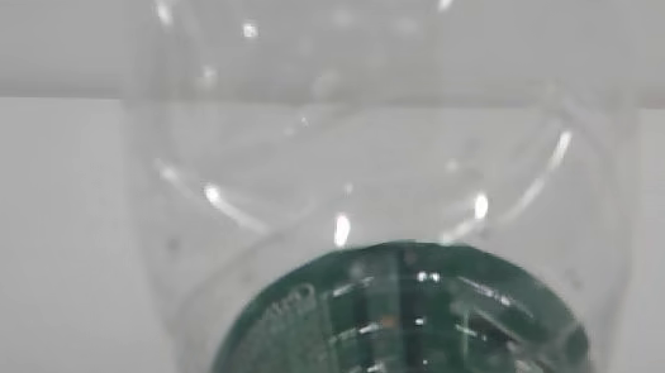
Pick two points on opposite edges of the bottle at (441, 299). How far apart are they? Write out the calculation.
True span ≈ 17.3 cm
Edge pixels: (157, 299), (622, 299)
Apparent span = 622 - 157 = 465 px
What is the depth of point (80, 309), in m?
0.23
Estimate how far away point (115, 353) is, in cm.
21.2
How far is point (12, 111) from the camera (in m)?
0.38
